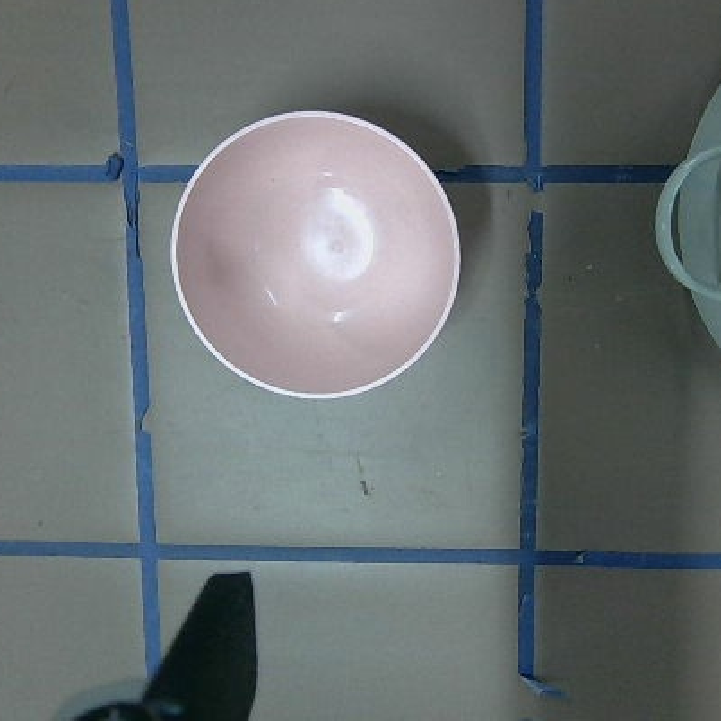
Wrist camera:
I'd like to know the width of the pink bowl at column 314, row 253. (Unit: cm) Looks like 14.8 cm.
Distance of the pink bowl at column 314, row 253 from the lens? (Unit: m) Its depth is about 0.487 m.
